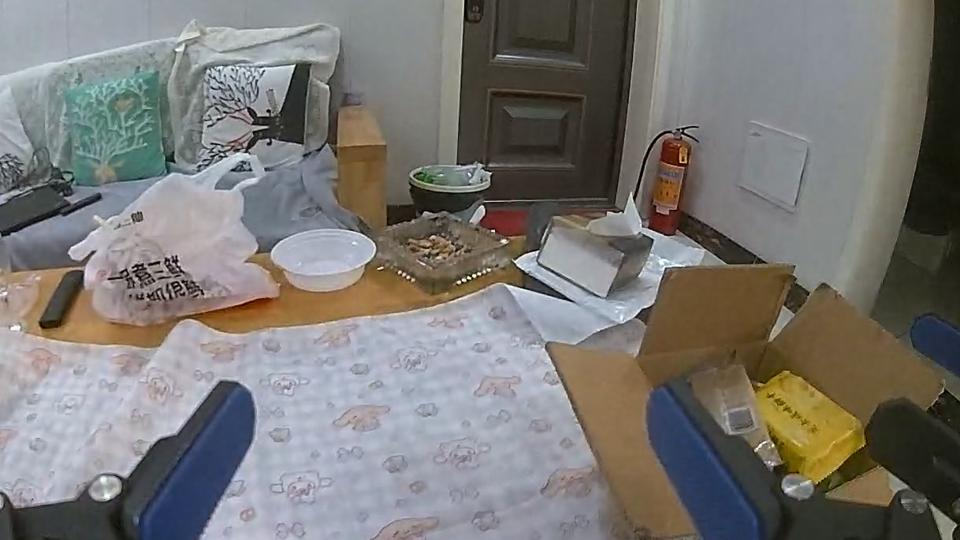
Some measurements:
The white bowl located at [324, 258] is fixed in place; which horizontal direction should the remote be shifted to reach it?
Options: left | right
right
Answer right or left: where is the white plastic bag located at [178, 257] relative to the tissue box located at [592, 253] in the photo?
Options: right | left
left
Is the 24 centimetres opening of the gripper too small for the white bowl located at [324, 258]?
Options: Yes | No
No
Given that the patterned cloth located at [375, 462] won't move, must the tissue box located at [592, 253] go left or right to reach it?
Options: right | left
left
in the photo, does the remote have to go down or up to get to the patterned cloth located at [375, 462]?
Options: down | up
down
